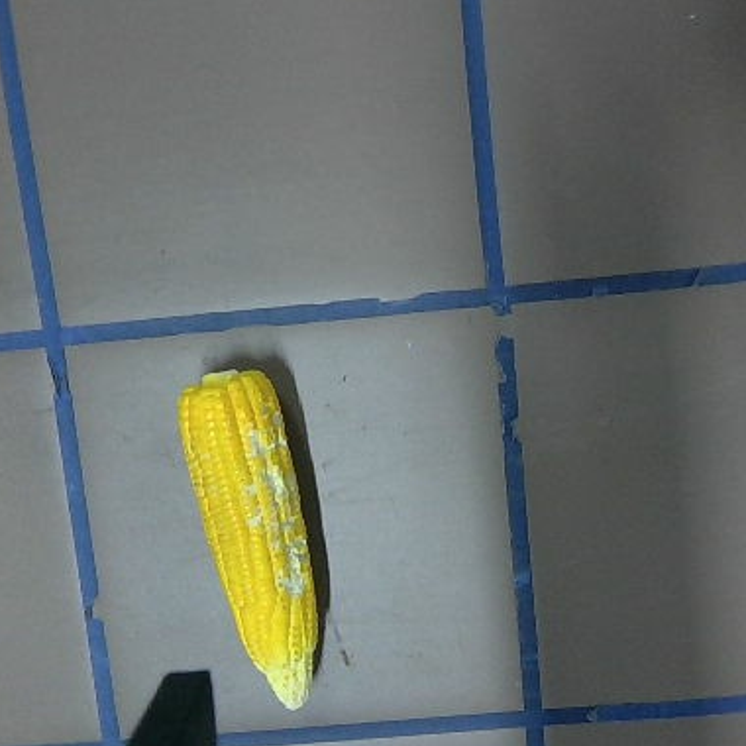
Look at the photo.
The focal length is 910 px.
The corn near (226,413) sits 30.1 centimetres from the gripper's fingertips.
